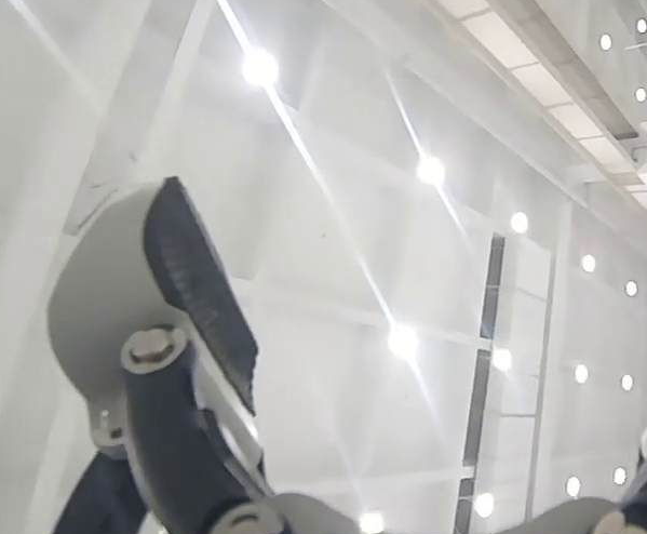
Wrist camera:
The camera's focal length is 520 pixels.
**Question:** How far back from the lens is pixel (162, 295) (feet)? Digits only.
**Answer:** 0.3

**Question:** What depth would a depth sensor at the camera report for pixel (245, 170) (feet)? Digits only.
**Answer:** 14.9

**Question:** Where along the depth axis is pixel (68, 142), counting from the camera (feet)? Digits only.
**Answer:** 13.2

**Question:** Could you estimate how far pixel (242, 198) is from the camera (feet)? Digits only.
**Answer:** 14.9

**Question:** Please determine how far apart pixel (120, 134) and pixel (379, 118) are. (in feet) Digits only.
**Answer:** 7.6

